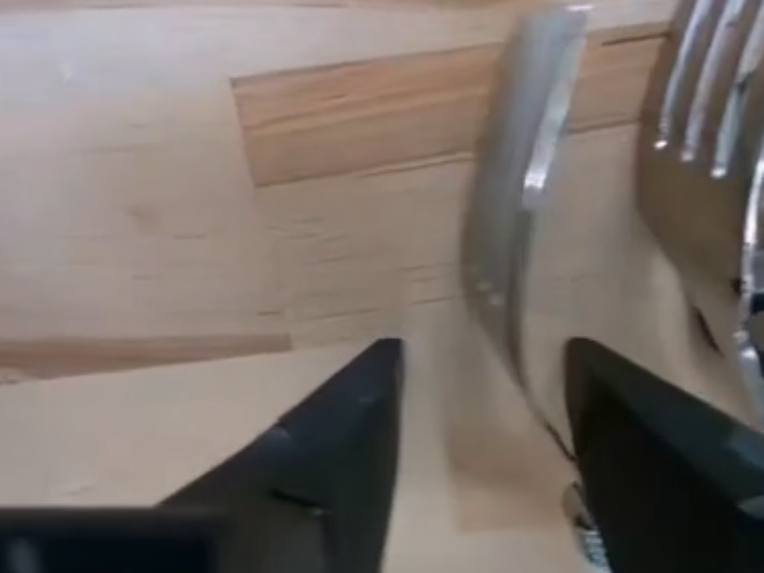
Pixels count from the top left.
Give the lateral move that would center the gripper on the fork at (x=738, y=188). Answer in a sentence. To line the gripper up with the fork at (x=738, y=188), it needs to move 1.2 inches right.
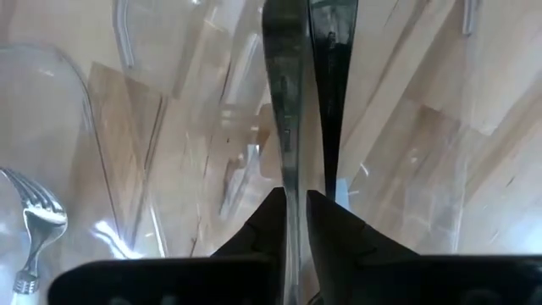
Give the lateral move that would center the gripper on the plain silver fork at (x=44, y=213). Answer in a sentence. To line the gripper up with the plain silver fork at (x=44, y=213), it needs to move 5.4 inches left.
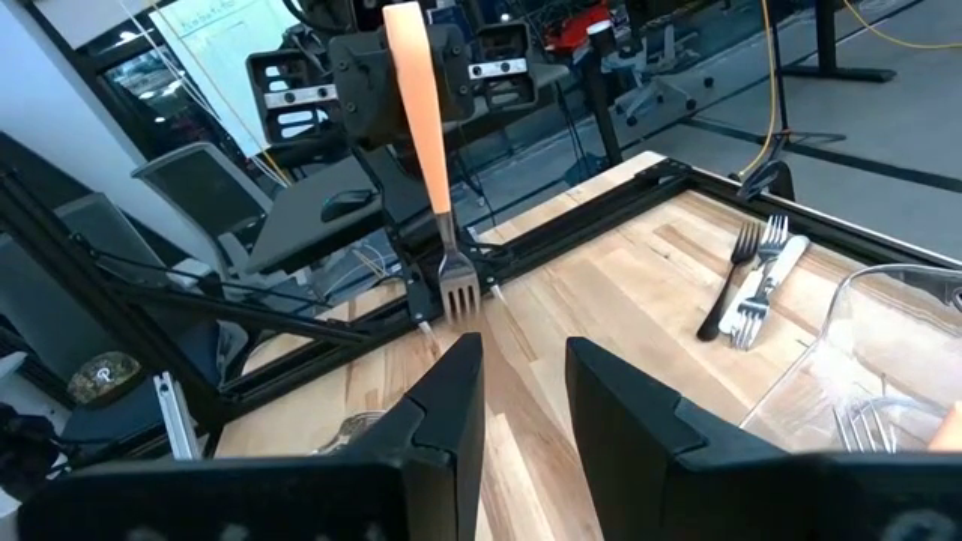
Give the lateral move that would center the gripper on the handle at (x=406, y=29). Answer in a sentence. To line the gripper up with the handle at (x=406, y=29), it needs to move 2.1 inches left.
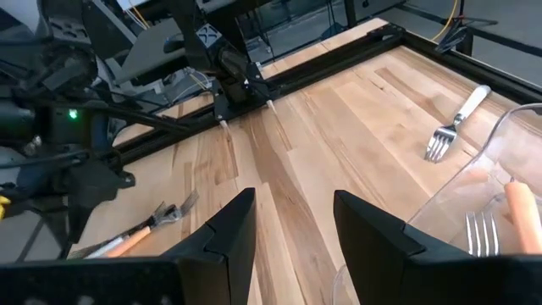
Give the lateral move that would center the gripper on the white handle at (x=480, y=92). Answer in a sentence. To line the gripper up with the white handle at (x=480, y=92), it needs to move 11.4 inches right.
